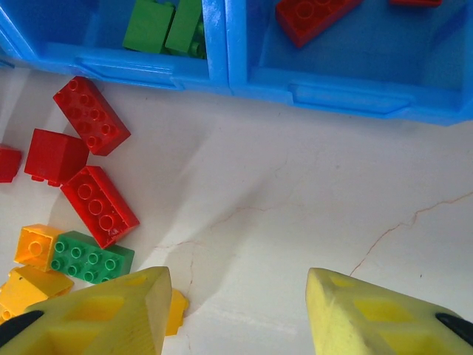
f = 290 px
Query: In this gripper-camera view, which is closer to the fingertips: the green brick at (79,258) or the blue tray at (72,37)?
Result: green brick
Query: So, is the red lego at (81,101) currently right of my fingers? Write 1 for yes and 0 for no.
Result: 0
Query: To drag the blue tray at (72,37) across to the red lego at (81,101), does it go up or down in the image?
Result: down
